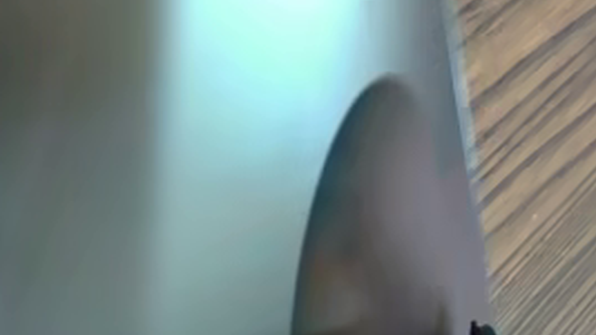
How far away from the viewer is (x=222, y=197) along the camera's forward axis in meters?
0.083

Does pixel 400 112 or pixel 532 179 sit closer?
pixel 400 112

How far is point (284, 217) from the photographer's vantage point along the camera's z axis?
0.091 m

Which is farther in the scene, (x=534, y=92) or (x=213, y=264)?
(x=534, y=92)

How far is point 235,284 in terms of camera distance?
8.9cm

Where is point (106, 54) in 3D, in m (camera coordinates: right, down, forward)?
(-0.018, -0.011, 0.069)

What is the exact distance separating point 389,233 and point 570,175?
5.7 centimetres

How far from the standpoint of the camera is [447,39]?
0.342 ft

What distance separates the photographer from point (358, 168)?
0.321 feet

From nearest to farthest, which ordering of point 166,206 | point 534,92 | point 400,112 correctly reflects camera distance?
point 166,206 < point 400,112 < point 534,92

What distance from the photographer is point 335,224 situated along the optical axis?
0.323ft

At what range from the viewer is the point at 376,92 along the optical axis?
0.096 metres

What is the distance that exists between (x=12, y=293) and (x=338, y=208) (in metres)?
0.042

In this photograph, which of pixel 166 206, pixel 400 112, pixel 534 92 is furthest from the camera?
pixel 534 92

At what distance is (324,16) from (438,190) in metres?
0.042

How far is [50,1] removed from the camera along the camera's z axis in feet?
0.212

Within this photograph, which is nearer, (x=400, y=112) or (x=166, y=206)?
(x=166, y=206)

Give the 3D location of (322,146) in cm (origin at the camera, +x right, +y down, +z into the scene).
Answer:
(0.3, -0.3, 9.2)

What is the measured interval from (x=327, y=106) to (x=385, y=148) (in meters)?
0.015

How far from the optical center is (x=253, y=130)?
0.273 feet

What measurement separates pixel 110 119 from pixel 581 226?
0.120 metres

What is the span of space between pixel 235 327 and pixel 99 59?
39mm

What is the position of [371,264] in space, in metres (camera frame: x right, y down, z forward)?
(0.011, 0.014, 0.107)
